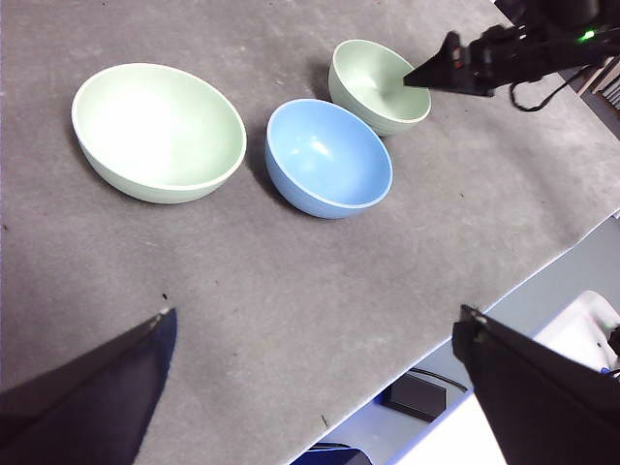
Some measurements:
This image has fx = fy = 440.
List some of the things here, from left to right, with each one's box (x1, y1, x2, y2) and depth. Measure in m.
- light green bowl: [72, 63, 246, 203]; 0.418 m
- blue bowl: [266, 99, 392, 219]; 0.492 m
- light green bowl: [328, 40, 431, 136]; 0.589 m
- black power adapter: [382, 373, 447, 421]; 1.298 m

